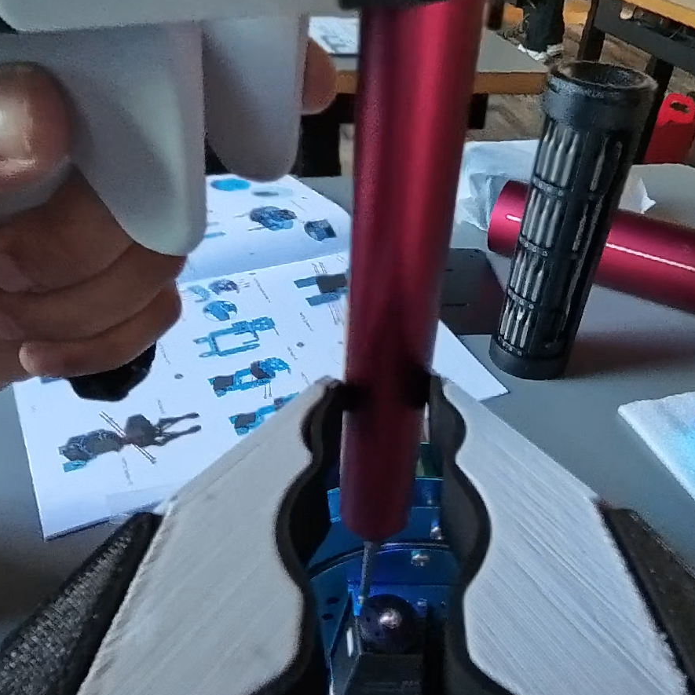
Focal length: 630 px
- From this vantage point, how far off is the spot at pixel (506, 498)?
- 9.3 cm.
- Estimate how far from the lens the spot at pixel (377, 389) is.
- 13.9 cm.
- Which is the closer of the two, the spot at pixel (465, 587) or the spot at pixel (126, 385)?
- The spot at pixel (465, 587).
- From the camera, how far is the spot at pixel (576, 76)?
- 35.2 cm.
